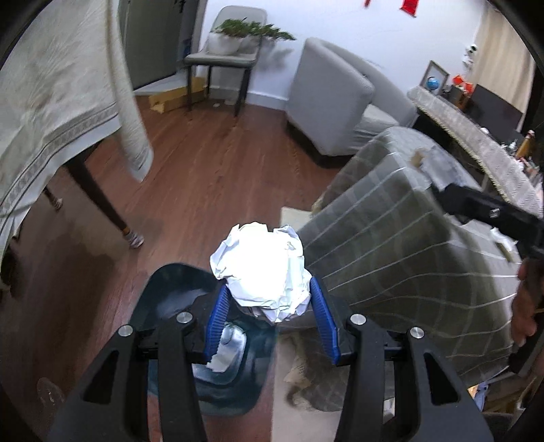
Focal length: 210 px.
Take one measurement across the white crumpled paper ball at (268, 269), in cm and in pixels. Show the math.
Actual span ~ 4.4 cm
Edges: (226, 283), (304, 259)
Span in the image = sqrt((304 - 226)**2 + (283 - 259)**2) = 82 px
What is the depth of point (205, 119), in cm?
119.0
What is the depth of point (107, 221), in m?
0.62
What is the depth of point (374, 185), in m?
0.23
